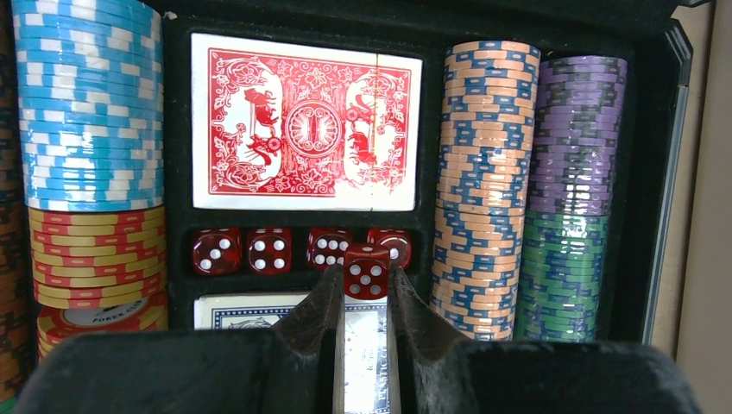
Tell me how far into the scene the point at (575, 28) sits, measured from the camera. Roughly is fine. Say it as you would aloud.
=> one hundred fifty-three millimetres
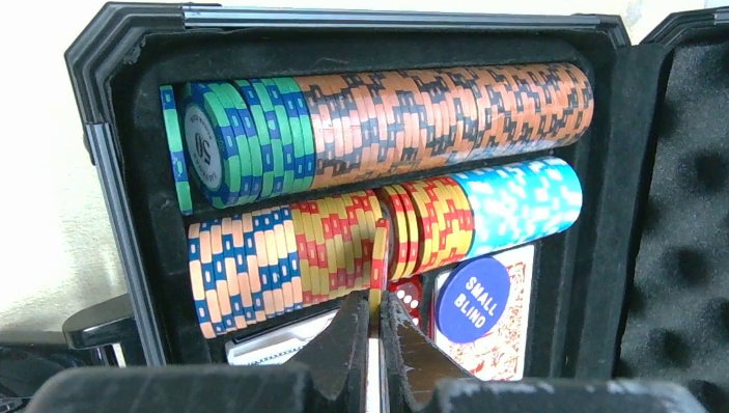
Tell me how far into the scene the point at (326, 171) sits, measured from the camera. Roughly is fine. Say it as you would aloud.
=> one hundred fifty-one millimetres
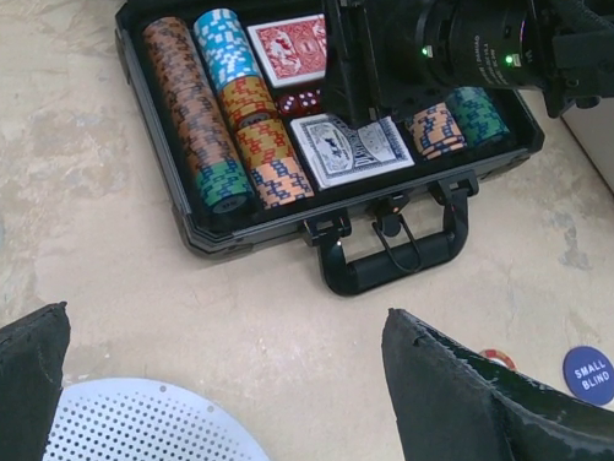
Tell me how far into the scene the point at (193, 97) sits, measured from the camera. Roughly is fine. Say it as you would aloud.
=> three hundred ninety-seven millimetres
